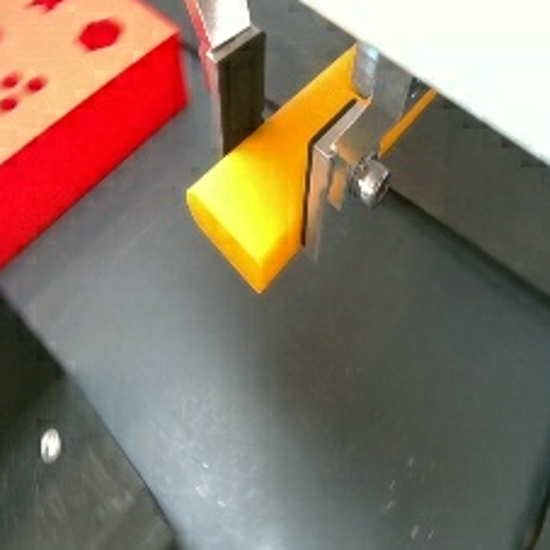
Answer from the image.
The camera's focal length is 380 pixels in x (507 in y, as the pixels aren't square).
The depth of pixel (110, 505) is 17.9cm.
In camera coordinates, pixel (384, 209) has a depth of 26.6cm.
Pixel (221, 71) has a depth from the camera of 12.4cm.
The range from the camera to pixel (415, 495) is 18.8cm.
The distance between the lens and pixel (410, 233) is 25.6cm.
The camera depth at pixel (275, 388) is 21.1cm.
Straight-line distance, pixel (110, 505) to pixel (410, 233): 21.4cm.
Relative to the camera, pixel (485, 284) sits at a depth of 23.8cm.
